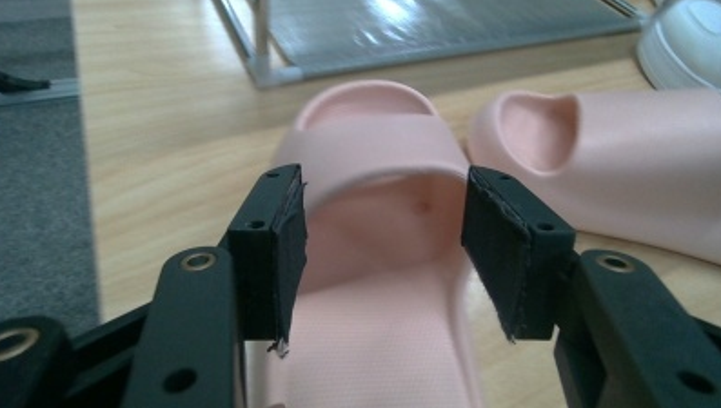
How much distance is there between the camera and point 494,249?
9.3 cm

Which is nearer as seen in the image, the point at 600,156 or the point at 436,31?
the point at 600,156

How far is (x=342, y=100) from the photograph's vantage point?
24.1 centimetres

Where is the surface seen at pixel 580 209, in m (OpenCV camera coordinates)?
(0.130, 0.003, 0.233)

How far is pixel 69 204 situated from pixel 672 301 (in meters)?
1.130

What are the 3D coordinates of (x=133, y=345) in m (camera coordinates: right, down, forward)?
(-0.040, 0.025, 0.069)

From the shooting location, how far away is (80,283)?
81.5 centimetres

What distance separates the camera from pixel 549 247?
78mm

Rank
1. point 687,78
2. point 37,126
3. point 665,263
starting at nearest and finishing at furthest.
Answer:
1. point 665,263
2. point 687,78
3. point 37,126

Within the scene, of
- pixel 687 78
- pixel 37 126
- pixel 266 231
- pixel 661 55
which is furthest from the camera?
pixel 37 126

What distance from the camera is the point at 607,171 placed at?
0.220 meters

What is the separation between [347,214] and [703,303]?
220mm

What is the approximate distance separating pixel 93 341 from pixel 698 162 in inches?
10.85

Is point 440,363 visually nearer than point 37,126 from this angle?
Yes

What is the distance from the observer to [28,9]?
1338mm

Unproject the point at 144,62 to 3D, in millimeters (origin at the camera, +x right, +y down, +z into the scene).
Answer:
(-160, -105, 289)

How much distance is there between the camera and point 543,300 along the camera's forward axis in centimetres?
8.2

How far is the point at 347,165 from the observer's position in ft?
0.499

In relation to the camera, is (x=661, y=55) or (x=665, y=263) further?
(x=661, y=55)

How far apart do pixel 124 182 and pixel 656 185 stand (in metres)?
0.302

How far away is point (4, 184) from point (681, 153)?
1.244m

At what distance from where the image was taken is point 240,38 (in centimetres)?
32.1

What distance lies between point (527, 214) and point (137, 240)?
193 millimetres
